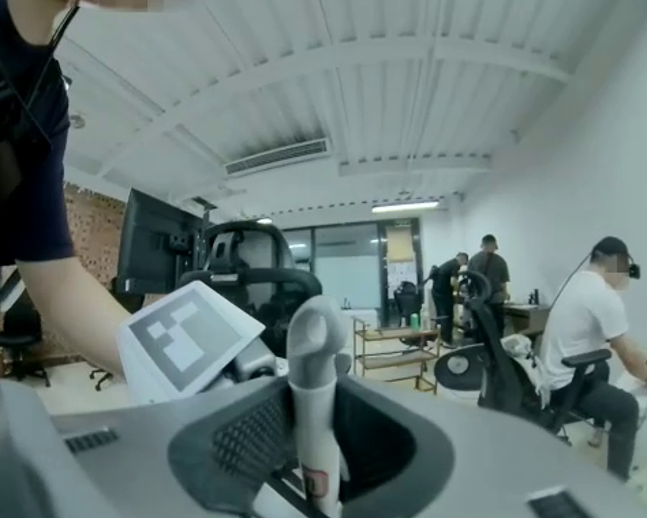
* **3D dist the spot at [128, 270] to the spot at [204, 139]:** 1.98 metres
* **distance the spot at [213, 146] to the spot at [238, 346]:** 3.02 metres
* **viewer distance to the spot at [238, 346]:** 0.12 metres
* **camera distance the spot at [204, 139] minus the spot at [148, 292]:** 1.07 metres
